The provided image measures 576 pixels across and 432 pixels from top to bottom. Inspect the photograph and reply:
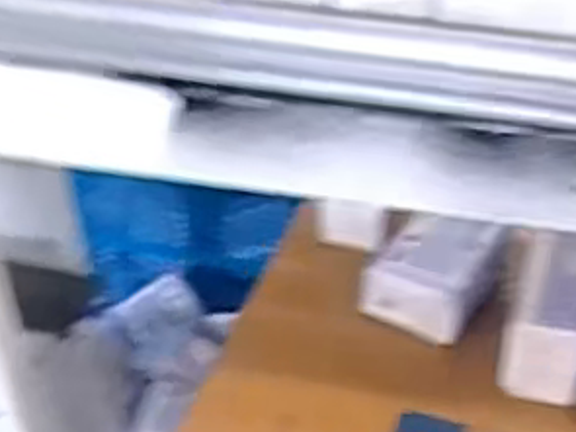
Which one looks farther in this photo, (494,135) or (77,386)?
(77,386)

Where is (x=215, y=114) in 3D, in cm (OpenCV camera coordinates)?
(-4.5, -6.3, 70.9)

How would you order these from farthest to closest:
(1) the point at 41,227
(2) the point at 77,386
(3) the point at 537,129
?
(2) the point at 77,386 → (1) the point at 41,227 → (3) the point at 537,129

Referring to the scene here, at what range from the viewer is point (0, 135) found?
938mm

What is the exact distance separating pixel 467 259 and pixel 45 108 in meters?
0.38

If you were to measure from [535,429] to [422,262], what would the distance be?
0.18m

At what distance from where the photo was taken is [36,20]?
0.71 meters

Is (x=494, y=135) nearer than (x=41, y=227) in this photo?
Yes

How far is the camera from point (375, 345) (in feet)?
3.27

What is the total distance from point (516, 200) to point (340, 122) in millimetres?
116

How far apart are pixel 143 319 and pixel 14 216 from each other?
0.39m

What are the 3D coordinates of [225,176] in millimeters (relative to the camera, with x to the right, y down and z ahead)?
(-39, -24, 719)

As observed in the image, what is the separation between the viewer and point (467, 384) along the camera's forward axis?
3.157 feet

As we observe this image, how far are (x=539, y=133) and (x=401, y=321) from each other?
0.36 meters

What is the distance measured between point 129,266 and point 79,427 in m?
0.32

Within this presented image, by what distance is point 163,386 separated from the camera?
124.8cm

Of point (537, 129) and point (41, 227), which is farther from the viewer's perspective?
point (41, 227)

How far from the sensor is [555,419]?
0.92 m

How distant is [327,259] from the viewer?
3.540 ft

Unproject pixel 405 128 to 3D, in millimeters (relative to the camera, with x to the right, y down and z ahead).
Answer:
(71, -52, 678)

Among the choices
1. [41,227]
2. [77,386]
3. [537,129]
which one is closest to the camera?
[537,129]

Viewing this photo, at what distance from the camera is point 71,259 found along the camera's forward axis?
1.01m

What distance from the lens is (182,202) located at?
138.9 cm
